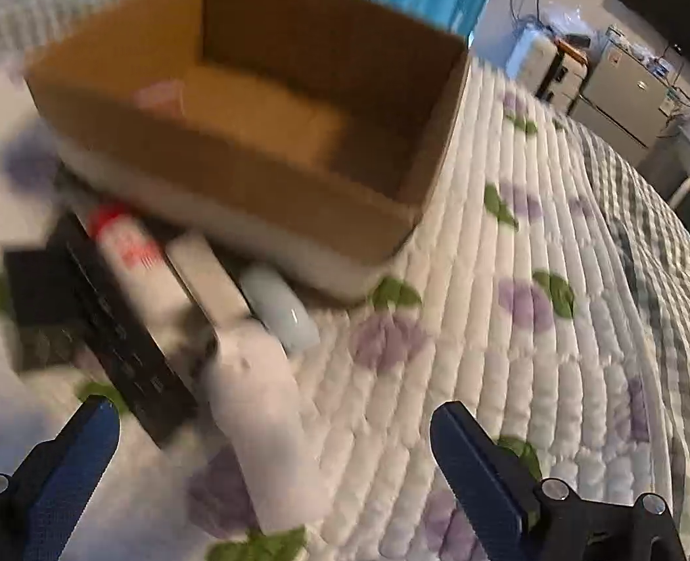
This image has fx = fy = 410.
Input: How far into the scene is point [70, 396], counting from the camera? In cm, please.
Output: 16.1 centimetres
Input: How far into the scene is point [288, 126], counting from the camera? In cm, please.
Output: 28.9 centimetres
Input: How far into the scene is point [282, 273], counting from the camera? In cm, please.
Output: 21.0 centimetres
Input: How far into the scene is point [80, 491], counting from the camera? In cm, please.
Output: 6.9 centimetres
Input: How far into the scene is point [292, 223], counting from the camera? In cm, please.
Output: 17.4 centimetres
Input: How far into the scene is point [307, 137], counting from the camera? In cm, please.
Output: 28.8 centimetres
